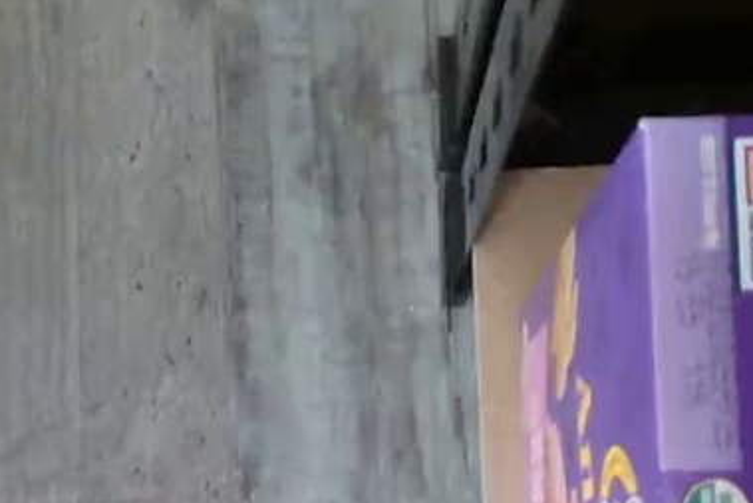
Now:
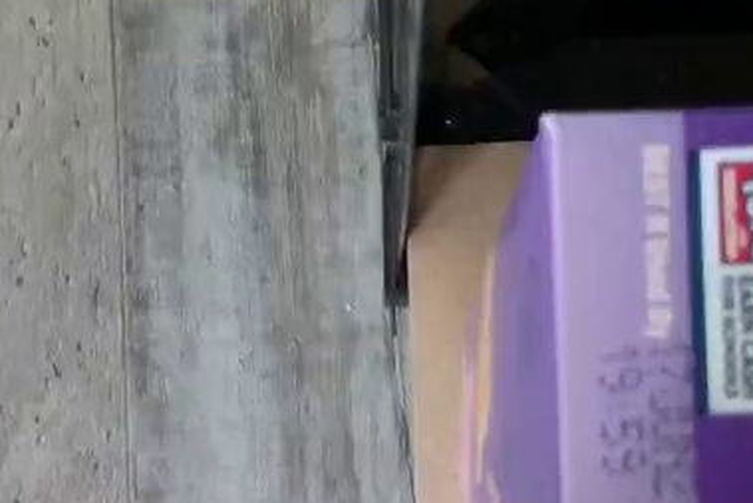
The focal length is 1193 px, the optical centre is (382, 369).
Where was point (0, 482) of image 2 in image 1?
[124, 453]
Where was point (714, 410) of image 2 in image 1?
[744, 289]
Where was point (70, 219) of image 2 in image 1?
[181, 236]
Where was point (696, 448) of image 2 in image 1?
[733, 310]
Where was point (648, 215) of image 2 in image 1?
[703, 178]
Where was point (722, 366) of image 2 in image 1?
[748, 263]
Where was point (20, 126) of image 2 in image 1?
[140, 159]
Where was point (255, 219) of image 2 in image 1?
[334, 236]
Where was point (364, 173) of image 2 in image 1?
[424, 199]
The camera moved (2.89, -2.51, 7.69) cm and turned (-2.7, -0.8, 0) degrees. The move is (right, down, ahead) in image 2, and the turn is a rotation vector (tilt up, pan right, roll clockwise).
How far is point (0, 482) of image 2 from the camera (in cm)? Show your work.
Match in image 1: (124, 453)
Lens distortion: small
Without the rotation = (124, 453) rotated by (2.7, 0.8, 0) degrees = (142, 396)
Parallax in x = 142 - 0 = 142 px
Pixels from centre = 142 - 382 = -240 px
Depth = (focal length * move right - pixels from centre * move ahead) / parallax = (1193 * 2.89 - (-240) * 7.69) / 142 = (3447.77 - (-1845.6)) / 142 = 5293.37 / 142 = 37.3 cm
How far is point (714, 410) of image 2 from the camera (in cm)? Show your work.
Match in image 1: (744, 289)
Lens distortion: small
Without the rotation = (744, 289) rotated by (2.7, 0.8, 0) degrees = (764, 232)
Parallax in y = 232 - 410 = -178 px
Pixels from centre = 232 - 369 = -137 px
Depth = (focal length * move down - pixels from centre * move ahead) / parallax = (1193 * (-2.51) - (-137) * 7.69) / (-178) = (-2994.43 - (-1053.53)) / (-178) = -1940.9 / (-178) = 10.9 cm
